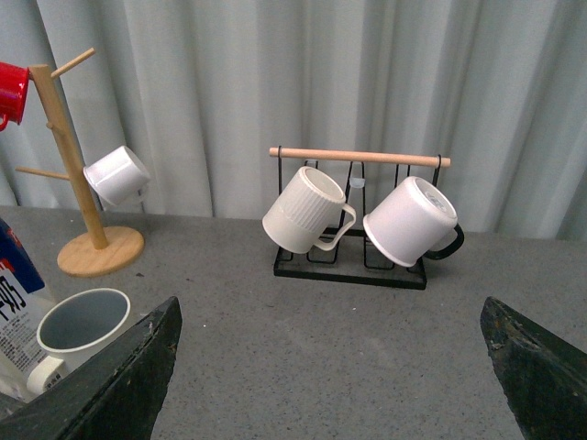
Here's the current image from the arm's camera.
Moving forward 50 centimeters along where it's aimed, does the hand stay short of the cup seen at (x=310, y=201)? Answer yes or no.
No.
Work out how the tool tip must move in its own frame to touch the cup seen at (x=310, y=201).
Right by 1.2 centimeters, then down by 13.8 centimeters, then forward by 34.2 centimeters.
